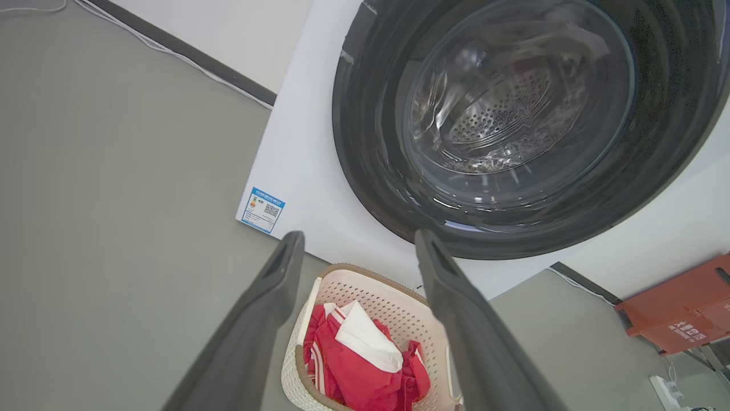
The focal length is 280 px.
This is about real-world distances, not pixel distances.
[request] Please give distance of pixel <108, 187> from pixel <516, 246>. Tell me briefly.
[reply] Around 81.0 cm.
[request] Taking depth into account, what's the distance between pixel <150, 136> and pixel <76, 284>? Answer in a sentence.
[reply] It's about 40.0 cm.
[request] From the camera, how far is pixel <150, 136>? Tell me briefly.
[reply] 66.4 cm, roughly.
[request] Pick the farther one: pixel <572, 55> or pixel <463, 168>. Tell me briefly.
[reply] Farther: pixel <463, 168>
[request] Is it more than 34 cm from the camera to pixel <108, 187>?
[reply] Yes
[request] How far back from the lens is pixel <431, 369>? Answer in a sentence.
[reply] Pixel <431, 369> sits about 53.7 cm away.
